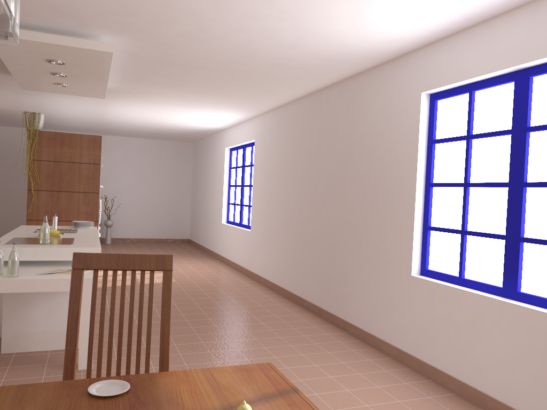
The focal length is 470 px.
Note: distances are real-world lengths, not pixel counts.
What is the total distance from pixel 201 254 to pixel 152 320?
5.02m

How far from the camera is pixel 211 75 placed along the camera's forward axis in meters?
4.89

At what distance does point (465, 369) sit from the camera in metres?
3.17

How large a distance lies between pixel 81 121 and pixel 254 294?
5153 millimetres

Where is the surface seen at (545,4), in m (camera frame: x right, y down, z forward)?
(1.55, -1.15, 2.71)

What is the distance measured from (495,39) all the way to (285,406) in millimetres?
2771

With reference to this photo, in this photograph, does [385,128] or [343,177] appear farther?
[343,177]

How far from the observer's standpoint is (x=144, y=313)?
16.1 ft

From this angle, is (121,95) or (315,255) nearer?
(315,255)

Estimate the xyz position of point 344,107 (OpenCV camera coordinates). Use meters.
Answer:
(0.72, -0.99, 4.82)

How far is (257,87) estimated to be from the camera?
5378 millimetres

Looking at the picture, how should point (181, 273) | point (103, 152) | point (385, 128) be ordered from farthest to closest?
point (103, 152)
point (181, 273)
point (385, 128)

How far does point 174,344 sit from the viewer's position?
396cm

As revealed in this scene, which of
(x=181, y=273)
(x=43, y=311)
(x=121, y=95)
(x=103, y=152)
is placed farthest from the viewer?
(x=103, y=152)

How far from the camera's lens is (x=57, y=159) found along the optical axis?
639 centimetres

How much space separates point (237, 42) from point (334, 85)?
5.06ft

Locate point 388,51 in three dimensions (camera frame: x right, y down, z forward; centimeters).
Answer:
(93, -125, 384)

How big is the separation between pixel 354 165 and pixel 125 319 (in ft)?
8.84

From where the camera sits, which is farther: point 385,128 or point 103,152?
point 103,152

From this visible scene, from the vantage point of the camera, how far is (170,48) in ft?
13.3

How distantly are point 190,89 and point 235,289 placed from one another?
8.72 ft

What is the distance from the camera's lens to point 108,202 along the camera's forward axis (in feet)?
36.5

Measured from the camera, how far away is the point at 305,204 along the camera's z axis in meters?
5.59
